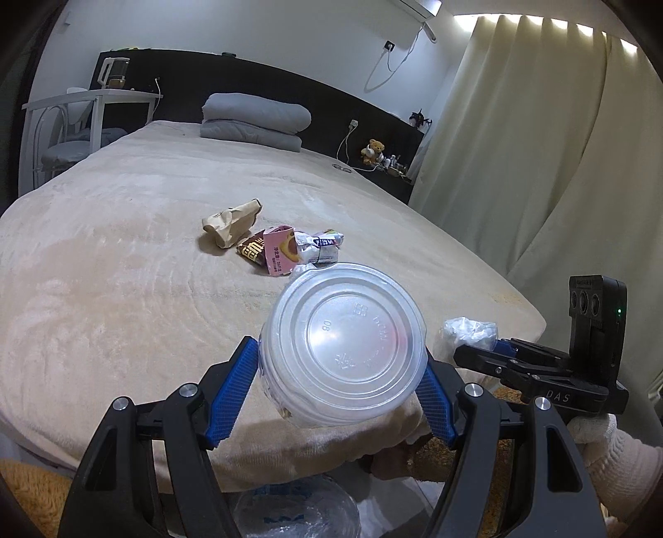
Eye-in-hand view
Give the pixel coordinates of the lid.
(343, 352)

